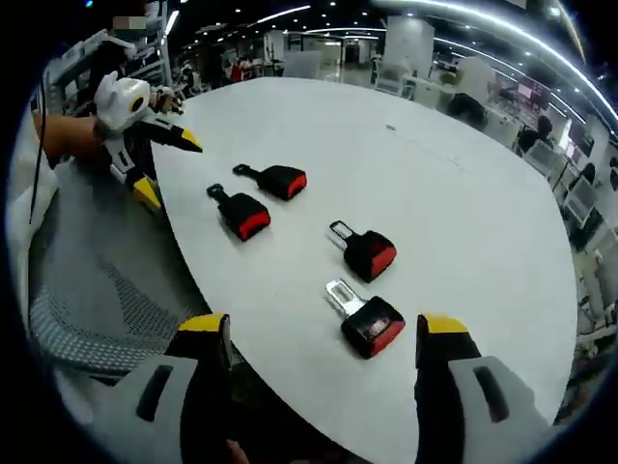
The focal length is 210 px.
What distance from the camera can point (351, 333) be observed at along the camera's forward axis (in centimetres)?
17.8

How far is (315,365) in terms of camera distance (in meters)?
0.165

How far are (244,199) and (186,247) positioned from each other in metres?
0.108

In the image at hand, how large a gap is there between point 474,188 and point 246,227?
1.979 feet

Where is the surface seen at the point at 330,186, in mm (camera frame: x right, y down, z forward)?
(29, -85, 366)

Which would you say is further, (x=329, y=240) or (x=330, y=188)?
(x=330, y=188)

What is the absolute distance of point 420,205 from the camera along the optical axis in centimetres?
35.7

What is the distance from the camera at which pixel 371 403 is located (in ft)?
0.455

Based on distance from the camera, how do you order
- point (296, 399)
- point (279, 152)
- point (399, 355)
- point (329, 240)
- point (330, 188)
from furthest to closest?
1. point (279, 152)
2. point (330, 188)
3. point (329, 240)
4. point (399, 355)
5. point (296, 399)

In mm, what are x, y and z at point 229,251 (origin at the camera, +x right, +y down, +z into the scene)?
(-110, 25, 247)

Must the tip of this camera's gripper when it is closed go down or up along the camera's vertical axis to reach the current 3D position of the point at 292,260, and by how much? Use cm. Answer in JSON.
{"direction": "up", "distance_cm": 2.8}

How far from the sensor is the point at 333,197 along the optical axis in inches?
13.49

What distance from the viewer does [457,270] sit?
0.256m

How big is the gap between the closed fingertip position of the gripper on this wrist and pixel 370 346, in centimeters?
7.4

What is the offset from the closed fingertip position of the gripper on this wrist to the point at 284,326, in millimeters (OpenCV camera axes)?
(-35, 33, 66)

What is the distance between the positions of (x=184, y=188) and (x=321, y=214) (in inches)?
10.37

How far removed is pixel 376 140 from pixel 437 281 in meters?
0.449

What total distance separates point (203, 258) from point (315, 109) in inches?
25.38

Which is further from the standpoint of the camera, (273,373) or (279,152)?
(279,152)

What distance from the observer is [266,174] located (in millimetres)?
326

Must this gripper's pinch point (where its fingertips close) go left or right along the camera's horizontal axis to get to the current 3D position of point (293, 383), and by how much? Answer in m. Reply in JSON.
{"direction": "left", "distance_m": 0.024}

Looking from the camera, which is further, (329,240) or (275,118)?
(275,118)

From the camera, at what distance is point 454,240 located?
0.301m

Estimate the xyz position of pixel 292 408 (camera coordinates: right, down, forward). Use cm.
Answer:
(-2.0, 15.8, 13.3)

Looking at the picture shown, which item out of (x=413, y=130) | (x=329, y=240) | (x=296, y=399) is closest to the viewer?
(x=296, y=399)

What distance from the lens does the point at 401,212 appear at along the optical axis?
1.102 ft

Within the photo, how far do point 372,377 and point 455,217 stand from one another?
34.2cm
